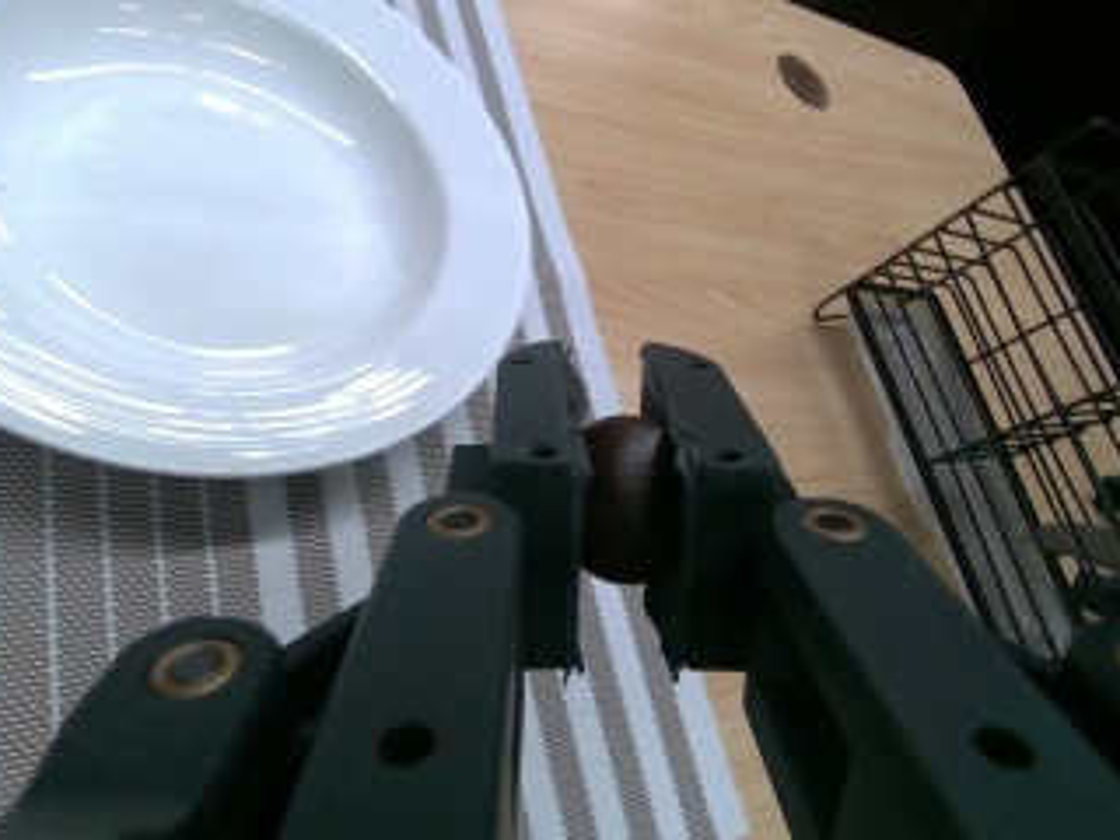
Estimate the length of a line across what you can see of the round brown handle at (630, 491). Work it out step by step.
Actual size ≈ 2.2 cm
Endpoints: (630, 414), (630, 582)
Apparent size = 582 − 414 = 168 px
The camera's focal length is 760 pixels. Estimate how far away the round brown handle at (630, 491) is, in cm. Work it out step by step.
Depth = focal length × actual size / apparent size = 760 × 2.2 / 168 = 10.0 cm
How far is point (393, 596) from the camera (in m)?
0.07
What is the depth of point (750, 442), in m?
0.09
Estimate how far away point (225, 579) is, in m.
0.21
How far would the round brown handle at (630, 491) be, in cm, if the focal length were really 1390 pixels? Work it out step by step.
Depth = focal length × actual size / apparent size = 1390 × 2.2 / 168 = 18.2 cm
